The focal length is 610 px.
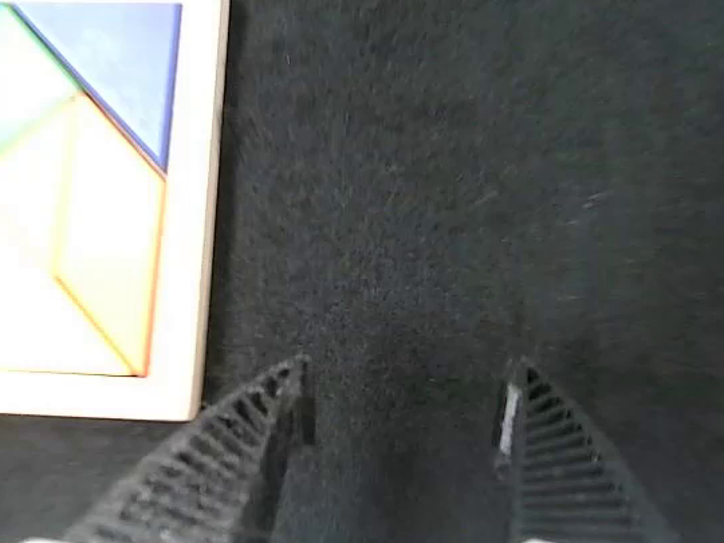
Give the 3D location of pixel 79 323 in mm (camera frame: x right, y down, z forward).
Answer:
(-70, 13, 152)

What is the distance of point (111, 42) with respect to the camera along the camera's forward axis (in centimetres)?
16.4

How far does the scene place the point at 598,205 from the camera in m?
0.16

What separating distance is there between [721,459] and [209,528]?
126 mm

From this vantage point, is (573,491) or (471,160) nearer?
(573,491)

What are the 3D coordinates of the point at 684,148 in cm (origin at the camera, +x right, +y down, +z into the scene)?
(8.3, -3.2, 16.0)

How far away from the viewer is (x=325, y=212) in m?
0.16

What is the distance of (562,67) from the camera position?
0.536 ft

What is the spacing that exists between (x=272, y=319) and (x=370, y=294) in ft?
0.09

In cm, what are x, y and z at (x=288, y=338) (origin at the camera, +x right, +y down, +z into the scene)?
(-1.9, 1.7, 15.4)

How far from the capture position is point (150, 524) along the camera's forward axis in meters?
0.08

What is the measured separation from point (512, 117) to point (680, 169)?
0.04 metres

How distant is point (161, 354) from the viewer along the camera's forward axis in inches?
5.88

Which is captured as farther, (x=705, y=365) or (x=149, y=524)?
(x=705, y=365)

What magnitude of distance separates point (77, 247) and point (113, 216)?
1.2 cm

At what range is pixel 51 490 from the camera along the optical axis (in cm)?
14.8

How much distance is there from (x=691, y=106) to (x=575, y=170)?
35 mm

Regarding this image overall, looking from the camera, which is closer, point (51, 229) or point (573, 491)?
point (573, 491)

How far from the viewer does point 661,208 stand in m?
0.16

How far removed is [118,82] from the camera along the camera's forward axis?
0.531 ft

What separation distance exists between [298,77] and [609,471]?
122 millimetres
